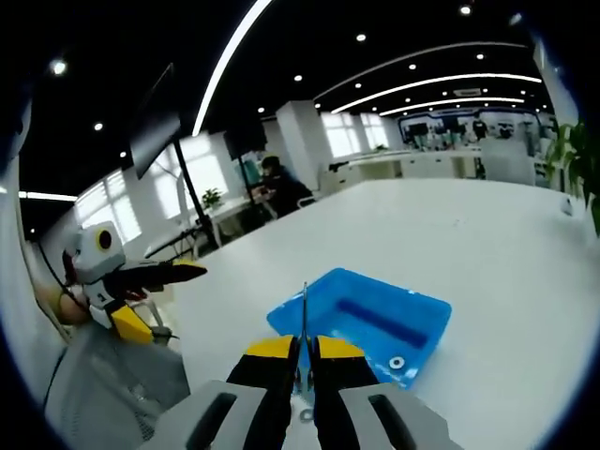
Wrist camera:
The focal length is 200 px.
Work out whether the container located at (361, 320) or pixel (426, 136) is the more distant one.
Pixel (426, 136).
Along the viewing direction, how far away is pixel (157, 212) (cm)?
Approx. 310 cm.
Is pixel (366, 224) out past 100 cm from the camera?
Nope.
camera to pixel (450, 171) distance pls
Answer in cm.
Approx. 181 cm.
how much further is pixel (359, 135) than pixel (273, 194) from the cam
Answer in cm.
Approx. 289 cm.
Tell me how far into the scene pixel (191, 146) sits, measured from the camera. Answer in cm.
Approx. 333 cm.
